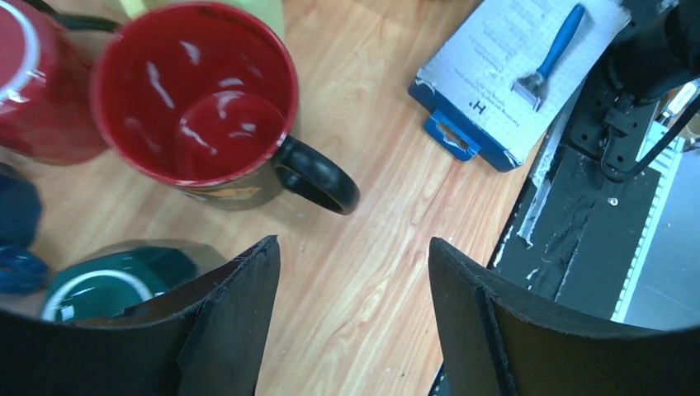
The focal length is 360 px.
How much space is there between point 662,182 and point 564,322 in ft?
1.237

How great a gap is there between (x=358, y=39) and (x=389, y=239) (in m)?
0.183

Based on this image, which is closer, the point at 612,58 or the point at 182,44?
the point at 182,44

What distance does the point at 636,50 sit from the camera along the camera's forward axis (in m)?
0.305

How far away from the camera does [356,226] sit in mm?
298

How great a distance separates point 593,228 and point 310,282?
259 millimetres

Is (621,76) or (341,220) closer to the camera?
(341,220)

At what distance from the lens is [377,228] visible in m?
0.300

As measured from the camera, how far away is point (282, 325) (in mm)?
278

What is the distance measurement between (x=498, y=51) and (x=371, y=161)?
144mm

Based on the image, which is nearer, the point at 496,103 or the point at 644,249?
the point at 496,103

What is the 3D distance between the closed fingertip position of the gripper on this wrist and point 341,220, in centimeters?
14.8

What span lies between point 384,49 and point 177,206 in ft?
0.739

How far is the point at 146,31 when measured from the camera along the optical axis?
0.630ft

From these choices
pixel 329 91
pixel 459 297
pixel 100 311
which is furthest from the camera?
pixel 329 91

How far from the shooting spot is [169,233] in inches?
10.89

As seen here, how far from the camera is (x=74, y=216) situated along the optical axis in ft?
0.882

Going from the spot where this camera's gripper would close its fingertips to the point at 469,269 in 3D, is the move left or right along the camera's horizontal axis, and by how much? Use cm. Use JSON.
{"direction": "right", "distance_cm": 3.5}

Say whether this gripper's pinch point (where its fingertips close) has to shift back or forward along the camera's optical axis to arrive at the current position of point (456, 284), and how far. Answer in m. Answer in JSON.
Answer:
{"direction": "back", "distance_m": 0.042}

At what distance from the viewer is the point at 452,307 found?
0.112 metres

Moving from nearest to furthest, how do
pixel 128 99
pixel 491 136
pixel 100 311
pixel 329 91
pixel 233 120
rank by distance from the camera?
pixel 100 311 → pixel 128 99 → pixel 233 120 → pixel 491 136 → pixel 329 91

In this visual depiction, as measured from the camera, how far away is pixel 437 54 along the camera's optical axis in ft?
0.971

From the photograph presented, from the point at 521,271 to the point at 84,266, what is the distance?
309mm

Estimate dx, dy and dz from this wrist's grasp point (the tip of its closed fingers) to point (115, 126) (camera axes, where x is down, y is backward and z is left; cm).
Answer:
(-5.6, -3.3, 12.3)

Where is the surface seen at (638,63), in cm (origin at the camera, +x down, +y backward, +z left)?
(-12.0, -30.7, -24.5)

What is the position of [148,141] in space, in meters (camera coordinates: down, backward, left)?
(-0.037, -0.216, 0.127)

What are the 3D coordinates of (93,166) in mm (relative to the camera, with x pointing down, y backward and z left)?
(-28, -276, 205)
